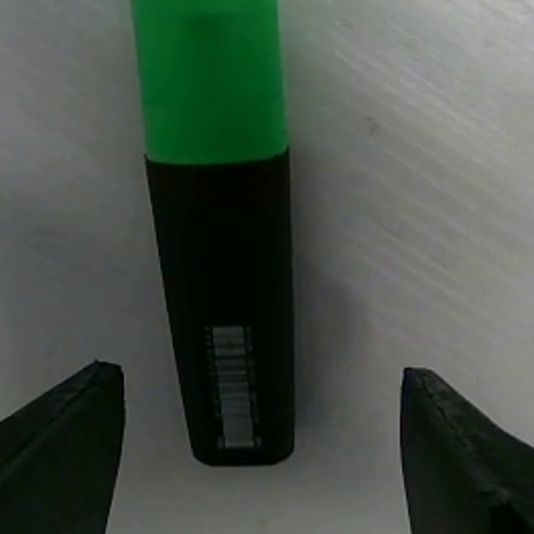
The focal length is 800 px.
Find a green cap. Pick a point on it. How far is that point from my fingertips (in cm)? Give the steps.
Where the fingertips would meet: pixel (258, 384), depth ≈ 14.9 cm
Green cap: pixel (212, 72), depth ≈ 14.0 cm
Ahead = object depth - fingertip depth = 14.0 - 14.9 = -0.9 cm
Right of the fingertips ≈ -0.8 cm
Down from the fingertips ≈ -5.6 cm
Distance = sqrt(ahead^2 + right^2 + down^2) = sqrt((-0.9)^2 + (-0.8)^2 + (-5.6)^2) = 5.7 cm
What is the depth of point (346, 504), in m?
0.198
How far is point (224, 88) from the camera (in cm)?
14.2
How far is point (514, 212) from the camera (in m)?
0.165
